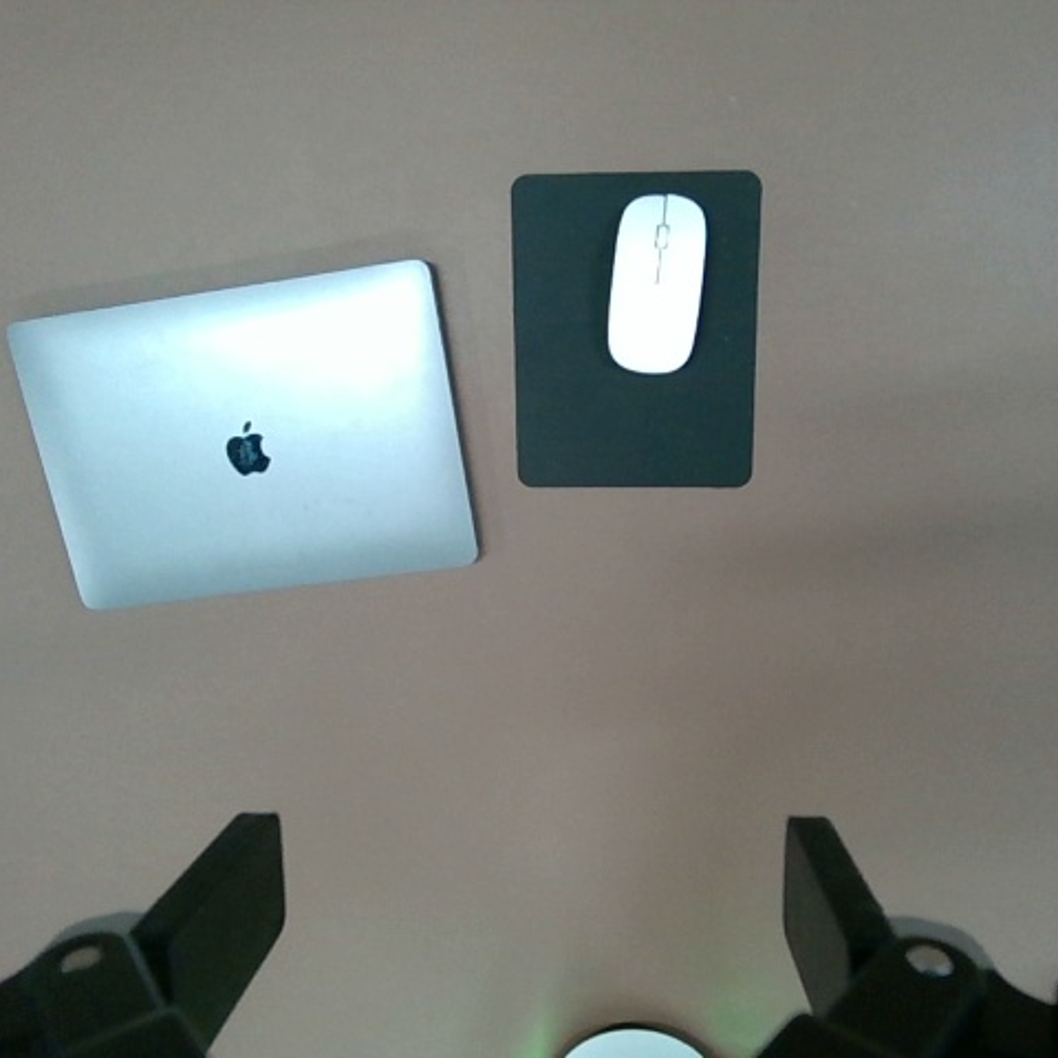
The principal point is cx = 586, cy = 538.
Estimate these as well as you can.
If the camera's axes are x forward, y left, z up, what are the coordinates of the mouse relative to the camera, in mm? (547, -47, 186)
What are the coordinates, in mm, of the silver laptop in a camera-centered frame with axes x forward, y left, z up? (599, 237, 70)
